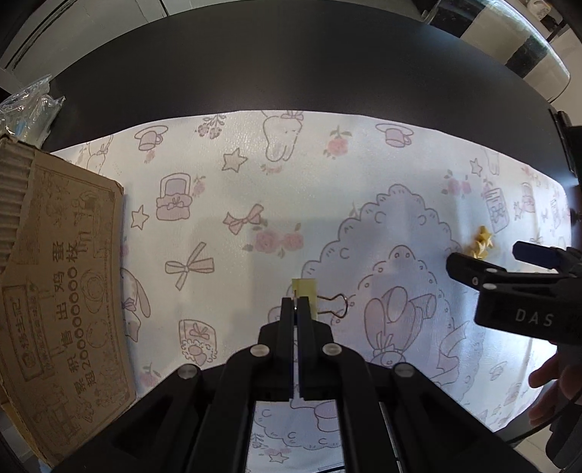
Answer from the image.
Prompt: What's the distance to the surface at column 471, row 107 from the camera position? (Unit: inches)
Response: 8.8

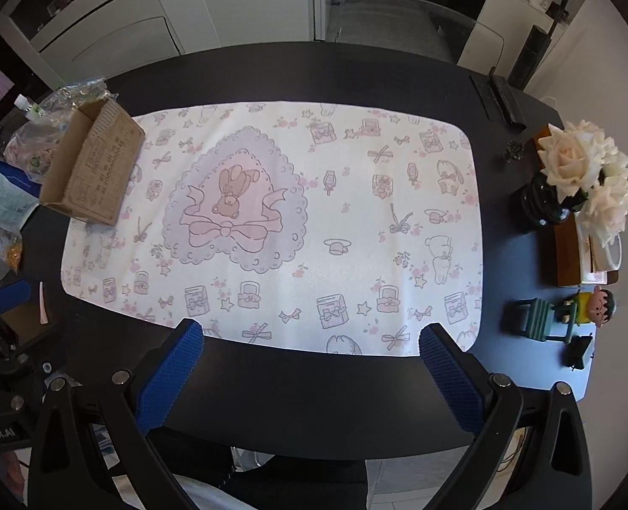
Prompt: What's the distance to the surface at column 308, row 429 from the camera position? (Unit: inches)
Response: 12.4

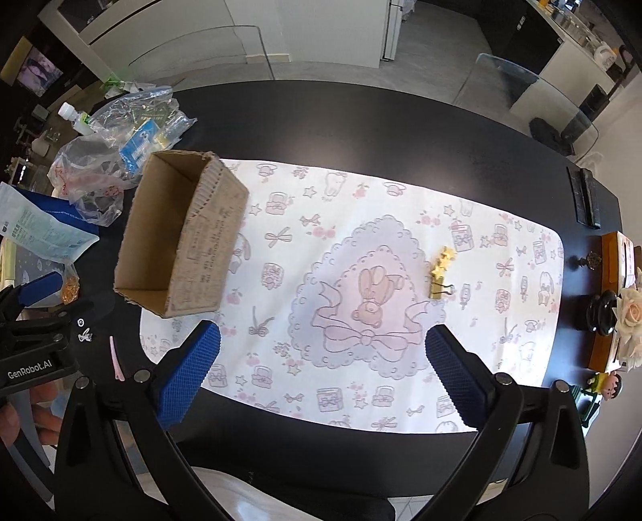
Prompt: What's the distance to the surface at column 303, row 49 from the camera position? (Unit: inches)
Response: 46.3

